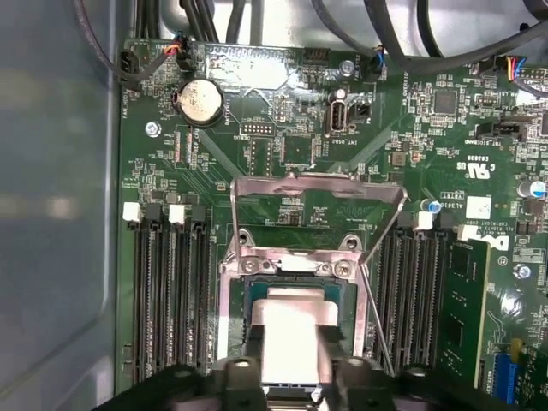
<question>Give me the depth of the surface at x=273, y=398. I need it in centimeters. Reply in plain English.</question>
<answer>Around 17.2 cm.</answer>
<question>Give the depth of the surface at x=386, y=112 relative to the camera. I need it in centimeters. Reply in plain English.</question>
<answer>The surface at x=386, y=112 sits about 17.2 cm away.</answer>
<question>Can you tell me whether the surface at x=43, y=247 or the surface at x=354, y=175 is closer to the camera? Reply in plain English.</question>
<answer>Looks like the surface at x=43, y=247.</answer>
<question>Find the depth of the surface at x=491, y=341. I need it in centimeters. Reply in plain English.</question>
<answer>Estimated at 18.2 cm.</answer>
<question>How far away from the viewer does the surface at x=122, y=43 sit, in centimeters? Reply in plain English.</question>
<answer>Roughly 16.5 cm from the viewpoint.</answer>
